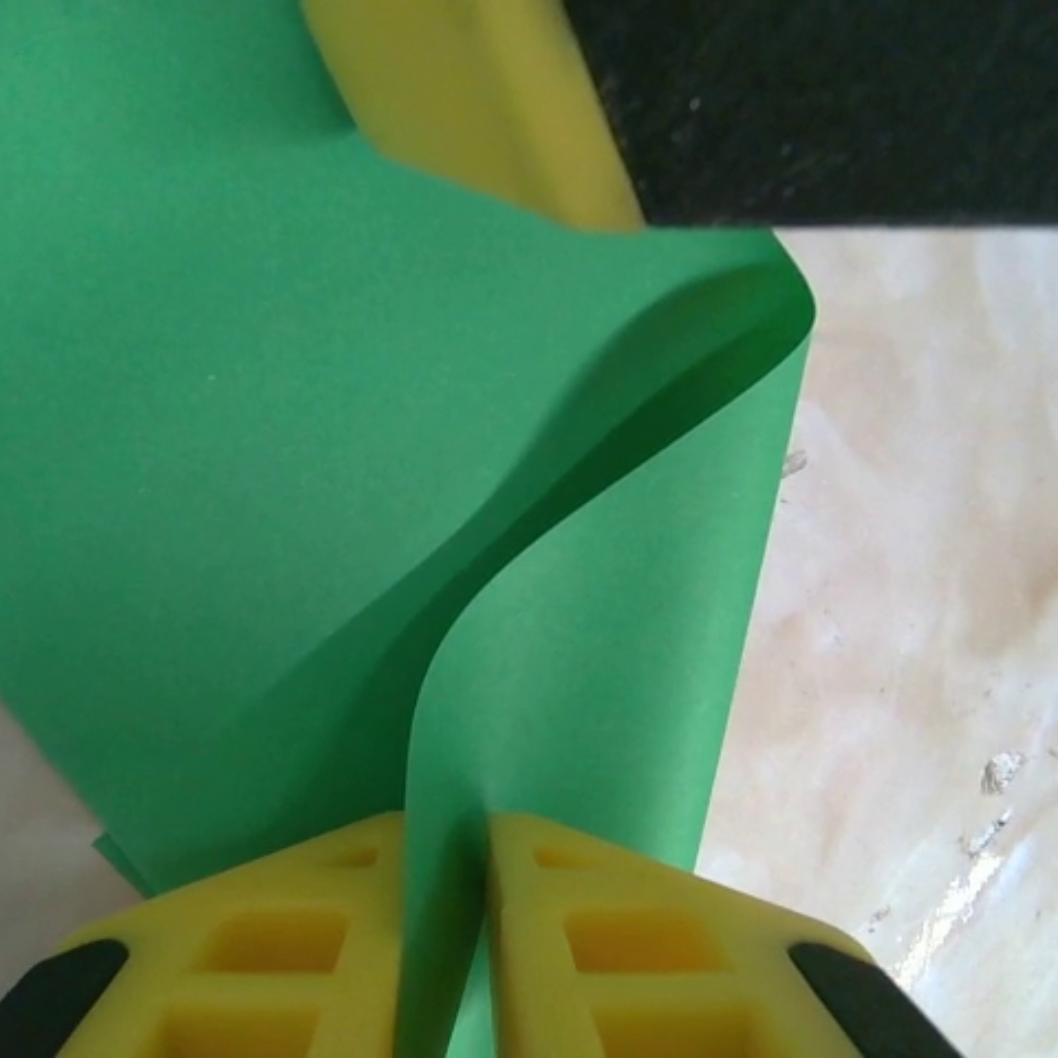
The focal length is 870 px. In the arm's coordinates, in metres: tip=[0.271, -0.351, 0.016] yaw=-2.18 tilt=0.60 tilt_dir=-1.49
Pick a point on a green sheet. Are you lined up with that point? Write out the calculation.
Green sheet: at (329, 490)
Spot straight below the gripper: (458, 852)
Gap right in the image ≈ -0.014 m
Gap up in the image ≈ 0.039 m
Image right, in the arm's axes = (cos(yaw), sin(yaw)) = (cos(-2.18), sin(-2.18)) = (-0.572, -0.820)
Image up, in the arm's axes = (-sin(yaw), cos(yaw)) = (0.820, -0.572)
Move = gap right × image right + gap up × image up = -0.014 × (-0.572, -0.820) + 0.039 × (0.820, -0.572) = (0.040, -0.011) m
New position = tip + move = (0.271, -0.351) + (0.040, -0.011) = (0.311, -0.362) m
Distance to move = √(0.040² + (-0.011)²) = 0.041 m
Lined up (within 0.02 m)? 0.041 ≥ 0.02, so no
